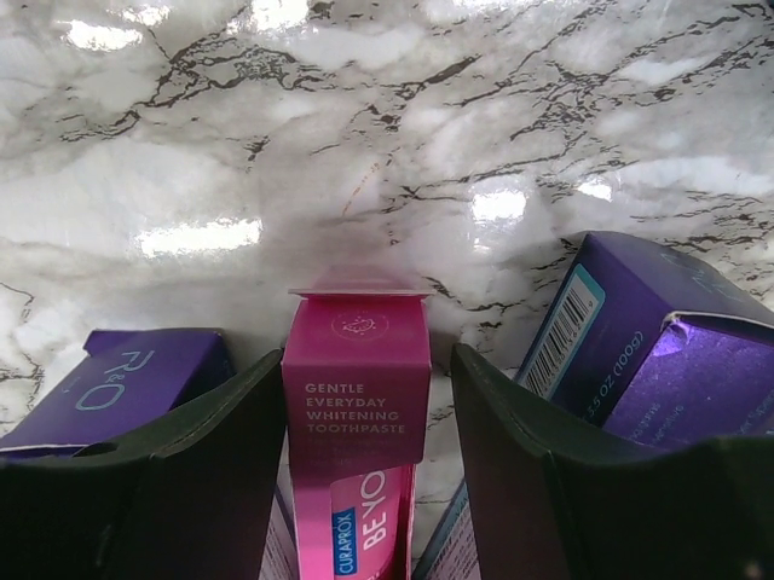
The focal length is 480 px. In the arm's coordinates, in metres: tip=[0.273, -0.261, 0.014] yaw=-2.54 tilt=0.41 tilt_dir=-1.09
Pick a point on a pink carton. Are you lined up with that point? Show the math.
Pink carton: pixel (356, 365)
Where the gripper would land: (369, 355)
Gap right in the picture ≈ -0.003 m
Gap up in the picture ≈ 0.020 m (as if seen from straight overhead; perspective puts the point's pixel below the landing spot)
Picture right, in the arm's axes = (cos(yaw), sin(yaw)) = (cos(-2.54), sin(-2.54)) = (-0.824, -0.566)
Picture up, in the arm's axes = (-sin(yaw), cos(yaw)) = (0.566, -0.824)
Move = gap right × picture right + gap up × picture up = -0.003 × (-0.824, -0.566) + 0.020 × (0.566, -0.824) = (0.014, -0.015) m
Goal = tip + move = (0.273, -0.261) + (0.014, -0.015) = (0.287, -0.276) m
Length of the move = √(0.014² + (-0.015)²) = 0.021 m
Lined up (within 0.02 m)? 0.021 ≥ 0.02, so no
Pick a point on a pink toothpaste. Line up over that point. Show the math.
Pink toothpaste: pixel (364, 500)
Where the gripper would land: (369, 355)
Gap right in the picture ≈ -0.003 m
Gap up in the picture ≈ -0.031 m
Picture right, in the arm's axes = (cos(yaw), sin(yaw)) = (cos(-2.54), sin(-2.54)) = (-0.824, -0.566)
Picture up, in the arm's axes = (-sin(yaw), cos(yaw)) = (0.566, -0.824)
Move = gap right × picture right + gap up × picture up = -0.003 × (-0.824, -0.566) + (-0.031) × (0.566, -0.824) = (-0.015, 0.027) m
Goal = tip + move = (0.273, -0.261) + (-0.015, 0.027) = (0.258, -0.234) m
Length of the move = √((-0.015)² + 0.027²) = 0.031 m
Lined up before moving (within 0.02 m)? 0.031 ≥ 0.02, so no
